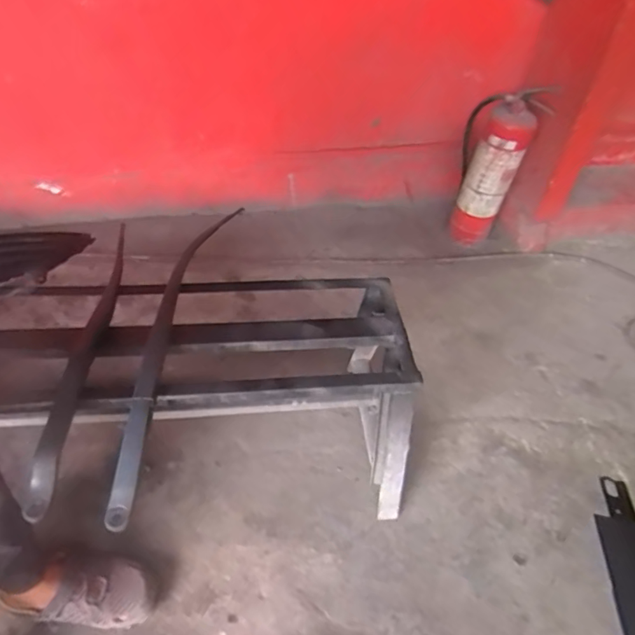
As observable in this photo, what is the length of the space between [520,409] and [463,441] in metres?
0.184

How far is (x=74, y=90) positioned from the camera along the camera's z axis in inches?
47.41

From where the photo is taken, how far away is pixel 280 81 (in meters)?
1.335

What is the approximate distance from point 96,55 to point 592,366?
4.940 ft

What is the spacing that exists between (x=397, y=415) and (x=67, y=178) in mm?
1196

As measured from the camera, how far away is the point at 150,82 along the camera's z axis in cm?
125.4

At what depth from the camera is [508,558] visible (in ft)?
3.068

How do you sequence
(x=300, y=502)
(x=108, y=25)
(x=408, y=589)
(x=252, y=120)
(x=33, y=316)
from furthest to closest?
(x=252, y=120) → (x=33, y=316) → (x=108, y=25) → (x=300, y=502) → (x=408, y=589)

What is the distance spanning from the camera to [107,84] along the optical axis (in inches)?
48.22

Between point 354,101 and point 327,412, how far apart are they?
0.923 metres

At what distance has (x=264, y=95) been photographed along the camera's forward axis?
1.355 m

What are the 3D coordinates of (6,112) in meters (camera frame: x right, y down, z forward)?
(-0.800, -0.526, 1.209)

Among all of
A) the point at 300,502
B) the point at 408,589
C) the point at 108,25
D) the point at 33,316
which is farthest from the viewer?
the point at 33,316

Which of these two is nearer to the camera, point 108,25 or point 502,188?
point 108,25

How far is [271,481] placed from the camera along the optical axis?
100.5 cm

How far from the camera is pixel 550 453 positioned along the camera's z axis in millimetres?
1080

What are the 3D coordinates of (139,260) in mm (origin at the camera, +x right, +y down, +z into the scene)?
(-527, -168, 1387)

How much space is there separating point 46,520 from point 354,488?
61.4 centimetres

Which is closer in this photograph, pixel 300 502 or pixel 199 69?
pixel 300 502

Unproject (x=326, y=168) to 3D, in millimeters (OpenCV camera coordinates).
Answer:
(28, -477, 1511)

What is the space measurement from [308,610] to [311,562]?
0.259 feet

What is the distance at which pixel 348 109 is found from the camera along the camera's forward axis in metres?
1.417

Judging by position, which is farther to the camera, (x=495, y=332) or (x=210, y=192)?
(x=210, y=192)
